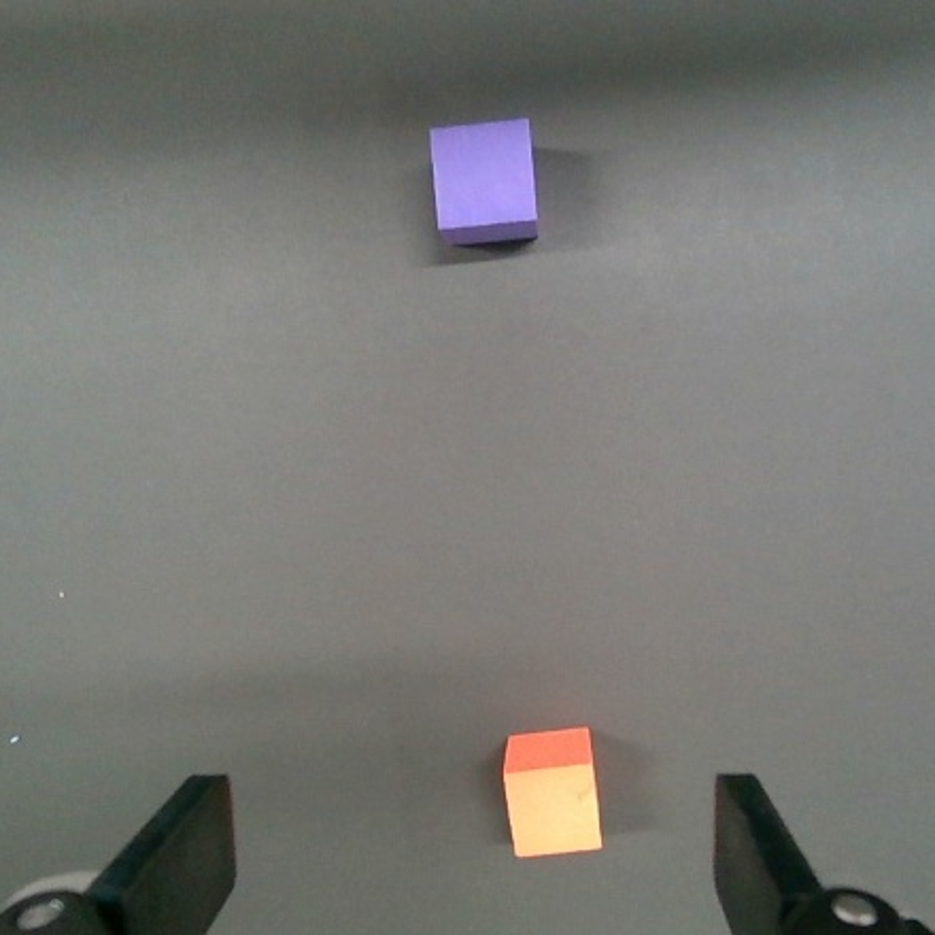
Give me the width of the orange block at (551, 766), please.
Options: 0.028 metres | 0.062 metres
0.062 metres

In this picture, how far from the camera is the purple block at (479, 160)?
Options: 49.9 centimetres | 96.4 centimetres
49.9 centimetres

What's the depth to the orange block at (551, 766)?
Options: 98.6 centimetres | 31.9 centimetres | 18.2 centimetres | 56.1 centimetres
56.1 centimetres

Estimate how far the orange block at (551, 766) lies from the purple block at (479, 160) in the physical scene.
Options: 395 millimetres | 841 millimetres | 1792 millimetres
395 millimetres

